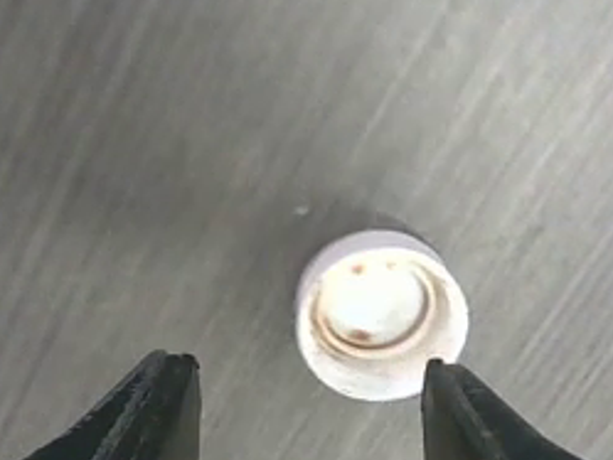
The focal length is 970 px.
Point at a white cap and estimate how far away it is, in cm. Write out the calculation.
Position in the image: (380, 306)
Opposite edges: (296, 316), (466, 316)
Size in the image = 466 - 296 = 170 px
True size ≈ 3.1 cm
Depth = focal length * true size / size in the image = 970 * 3.1 / 170 = 17.7 cm
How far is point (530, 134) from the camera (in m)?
0.174
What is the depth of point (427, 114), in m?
0.170
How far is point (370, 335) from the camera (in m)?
0.177
